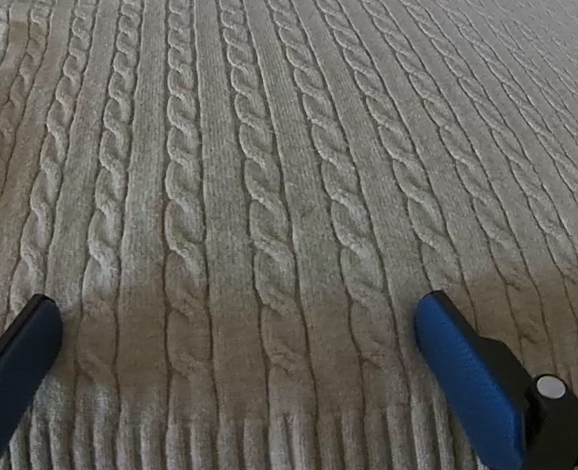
**I'd like the distance from the camera to the spot at (x=453, y=108). Tell me briefly.**
The depth is 6.7 inches.

**Depth reading at the spot at (x=552, y=260)? Tell me briefly.**
Depth: 5.1 inches.

**checking depth order, the spot at (x=457, y=320) or the spot at (x=474, y=257) nearer the camera? Tell me briefly.**
The spot at (x=457, y=320) is nearer.

